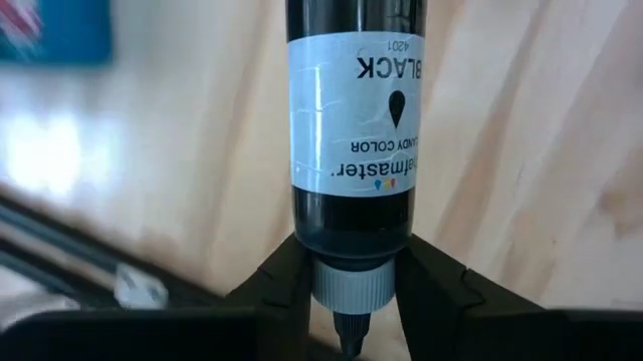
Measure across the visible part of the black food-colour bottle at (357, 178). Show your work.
Real span ~ 3.1 cm
Opposite edges: (291, 178), (415, 178)
Span in pixels = 415 - 291 = 124 px
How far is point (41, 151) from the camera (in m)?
0.331
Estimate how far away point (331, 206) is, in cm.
7.8
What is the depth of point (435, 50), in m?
0.229
